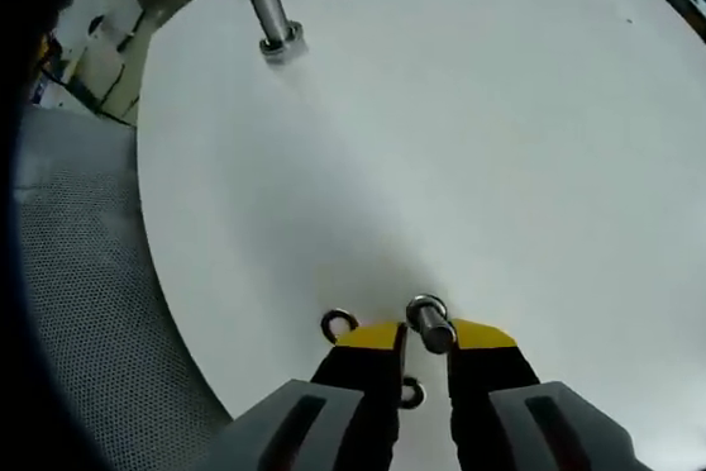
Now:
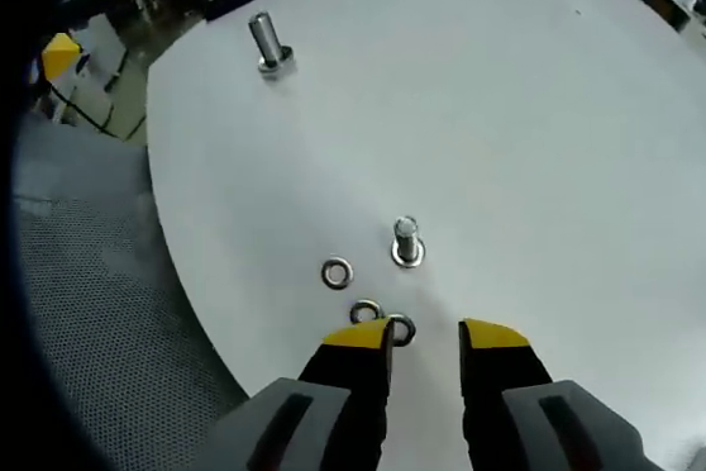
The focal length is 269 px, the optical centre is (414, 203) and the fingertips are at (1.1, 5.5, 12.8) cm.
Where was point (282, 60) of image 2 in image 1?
[289, 39]
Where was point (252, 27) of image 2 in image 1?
out of view
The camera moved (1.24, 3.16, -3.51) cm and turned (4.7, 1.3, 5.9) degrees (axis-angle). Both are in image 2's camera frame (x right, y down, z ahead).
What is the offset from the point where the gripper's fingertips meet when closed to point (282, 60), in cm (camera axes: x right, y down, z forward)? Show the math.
Match in image 1: (289, 39)
Lens distortion: too large to triangulate
Depth by eye ≈ 19.6 cm
Right of the camera ≈ -11.9 cm
Down from the camera ≈ -12.9 cm
Offset = (right, down, depth) - fingertips = (-11.9, -12.9, 19.6) - (1.1, 5.5, 12.8) = (-13.0, -18.4, 6.8) cm
Between the fingers? no
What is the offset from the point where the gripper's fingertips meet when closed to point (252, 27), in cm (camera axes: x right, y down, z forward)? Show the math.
Match in image 1: out of view, so can't triangulate
Depth by eye ≈ 15.5 cm
Right of the camera ≈ -13.4 cm
Down from the camera ≈ -14.5 cm
Offset = (right, down, depth) - fingertips = (-13.4, -14.5, 15.5) - (1.1, 5.5, 12.8) = (-14.5, -20.0, 2.7) cm
Between the fingers? no
